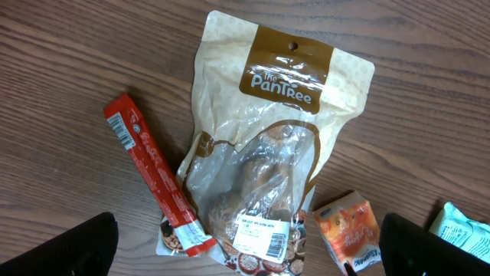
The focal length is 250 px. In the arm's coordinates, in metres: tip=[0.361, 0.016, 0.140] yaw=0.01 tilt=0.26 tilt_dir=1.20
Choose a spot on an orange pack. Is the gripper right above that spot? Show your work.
Orange pack: at (348, 238)
Where the gripper would land: (231, 148)
Offset right in the image ≈ 0.116 m
Offset up in the image ≈ -0.093 m
Image right, in the arm's axes = (cos(yaw), sin(yaw)) = (cos(0.01), sin(0.01)) = (1.000, 0.010)
Image up, in the arm's axes = (-sin(yaw), cos(yaw)) = (-0.010, 1.000)
Move = offset right × image right + offset up × image up = 0.116 × (1.000, 0.010) + (-0.093) × (-0.010, 1.000) = (0.117, -0.092) m
Target = tip + move = (0.361, 0.016) + (0.117, -0.092) = (0.478, -0.076) m
Length of the move = √(0.117² + (-0.092)²) = 0.149 m
Lined up (within 0.02 m)? 0.149 ≥ 0.02, so no
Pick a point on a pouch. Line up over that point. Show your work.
Pouch: at (265, 153)
Where the gripper would land: (231, 148)
Offset right in the image ≈ 0.029 m
Offset up in the image ≈ -0.004 m
Image right, in the arm's axes = (cos(yaw), sin(yaw)) = (cos(0.01), sin(0.01)) = (1.000, 0.010)
Image up, in the arm's axes = (-sin(yaw), cos(yaw)) = (-0.010, 1.000)
Move = offset right × image right + offset up × image up = 0.029 × (1.000, 0.010) + (-0.004) × (-0.010, 1.000) = (0.029, -0.004) m
Target = tip + move = (0.361, 0.016) + (0.029, -0.004) = (0.390, 0.012) m
Length of the move = √(0.029² + (-0.004)²) = 0.029 m
Lined up already (within 0.02 m)? 0.029 ≥ 0.02, so no
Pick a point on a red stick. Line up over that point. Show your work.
Red stick: at (158, 184)
Where the gripper would land: (231, 148)
Offset right in the image ≈ -0.064 m
Offset up in the image ≈ -0.033 m
Image right, in the arm's axes = (cos(yaw), sin(yaw)) = (cos(0.01), sin(0.01)) = (1.000, 0.010)
Image up, in the arm's axes = (-sin(yaw), cos(yaw)) = (-0.010, 1.000)
Move = offset right × image right + offset up × image up = -0.064 × (1.000, 0.010) + (-0.033) × (-0.010, 1.000) = (-0.064, -0.034) m
Target = tip + move = (0.361, 0.016) + (-0.064, -0.034) = (0.297, -0.018) m
Length of the move = √((-0.064)² + (-0.034)²) = 0.072 m
Lined up already (within 0.02 m)? 0.072 ≥ 0.02, so no
